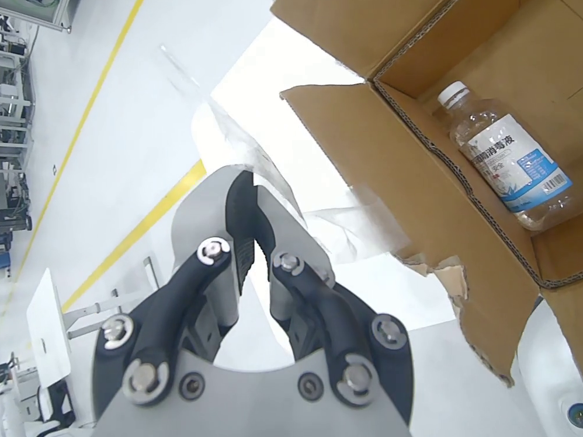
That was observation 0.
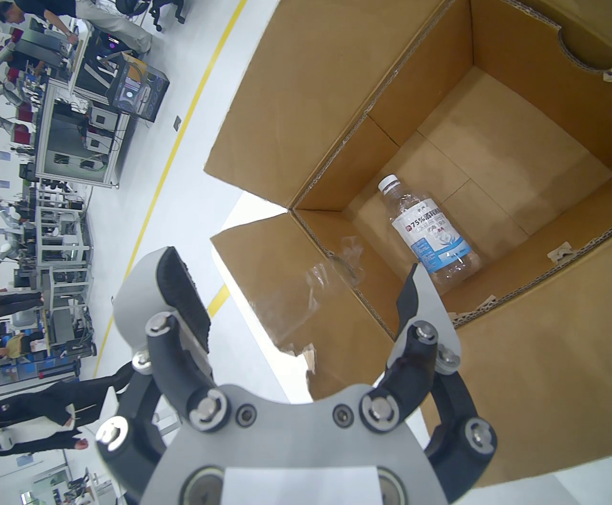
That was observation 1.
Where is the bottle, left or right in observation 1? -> Right.
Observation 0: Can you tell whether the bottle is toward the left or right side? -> Right.
